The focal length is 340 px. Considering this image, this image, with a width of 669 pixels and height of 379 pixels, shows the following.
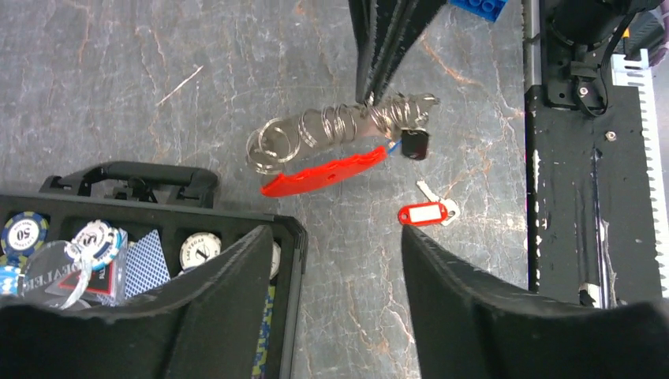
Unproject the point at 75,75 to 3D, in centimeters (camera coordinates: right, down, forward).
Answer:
(-31.3, -13.6, 39.9)

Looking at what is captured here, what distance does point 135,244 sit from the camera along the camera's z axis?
0.301m

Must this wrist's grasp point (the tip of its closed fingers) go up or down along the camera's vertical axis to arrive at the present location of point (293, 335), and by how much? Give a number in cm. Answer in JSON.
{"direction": "down", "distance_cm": 10.8}

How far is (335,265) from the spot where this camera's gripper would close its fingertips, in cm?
19.6

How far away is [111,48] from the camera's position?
1.334ft

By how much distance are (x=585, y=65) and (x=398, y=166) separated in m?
0.232

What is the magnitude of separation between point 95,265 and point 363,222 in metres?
0.239

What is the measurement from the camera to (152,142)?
0.375 m

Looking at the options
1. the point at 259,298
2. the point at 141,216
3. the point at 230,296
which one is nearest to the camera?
the point at 230,296

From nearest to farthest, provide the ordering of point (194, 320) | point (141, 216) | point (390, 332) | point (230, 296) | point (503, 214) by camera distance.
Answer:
1. point (194, 320)
2. point (230, 296)
3. point (141, 216)
4. point (390, 332)
5. point (503, 214)

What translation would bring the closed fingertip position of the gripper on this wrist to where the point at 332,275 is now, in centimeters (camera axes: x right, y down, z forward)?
(-0.5, 6.5, 18.5)

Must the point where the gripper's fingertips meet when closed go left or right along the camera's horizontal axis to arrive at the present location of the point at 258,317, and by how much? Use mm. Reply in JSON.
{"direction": "left", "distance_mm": 26}

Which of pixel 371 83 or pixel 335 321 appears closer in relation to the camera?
pixel 371 83

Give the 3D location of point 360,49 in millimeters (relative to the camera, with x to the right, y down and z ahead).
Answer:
(11, -79, 192)

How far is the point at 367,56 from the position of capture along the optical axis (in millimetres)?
182

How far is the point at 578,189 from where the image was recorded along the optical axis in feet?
1.140

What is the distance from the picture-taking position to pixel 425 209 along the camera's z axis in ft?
1.126

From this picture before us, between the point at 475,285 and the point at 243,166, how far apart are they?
31.6 centimetres

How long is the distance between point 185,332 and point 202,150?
13.32 inches

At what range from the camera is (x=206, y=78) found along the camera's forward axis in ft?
1.286

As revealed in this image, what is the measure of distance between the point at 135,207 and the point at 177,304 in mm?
269

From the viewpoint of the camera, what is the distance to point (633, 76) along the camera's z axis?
0.374 m

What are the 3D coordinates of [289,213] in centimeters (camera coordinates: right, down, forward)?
(-5.2, 2.4, 35.1)

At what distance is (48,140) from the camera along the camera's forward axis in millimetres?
379

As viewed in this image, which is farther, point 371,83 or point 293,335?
point 293,335

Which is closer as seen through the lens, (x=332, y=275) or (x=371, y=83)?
(x=371, y=83)

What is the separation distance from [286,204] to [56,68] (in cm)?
32.8
